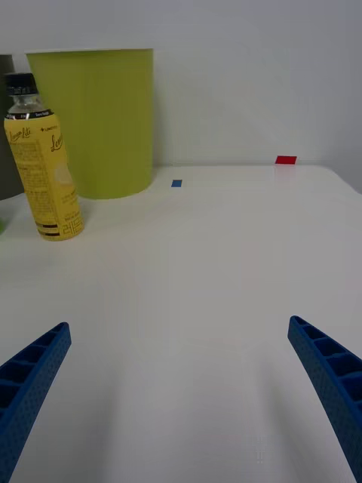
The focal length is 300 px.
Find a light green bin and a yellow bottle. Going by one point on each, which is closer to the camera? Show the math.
Light green bin: at (94, 121), depth: about 45.7 cm
Yellow bottle: at (44, 162), depth: about 36.0 cm
Depths: 36.0 < 45.7
Answer: yellow bottle
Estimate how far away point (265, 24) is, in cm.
52.4
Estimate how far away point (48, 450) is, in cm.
19.8
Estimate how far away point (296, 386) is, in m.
0.232
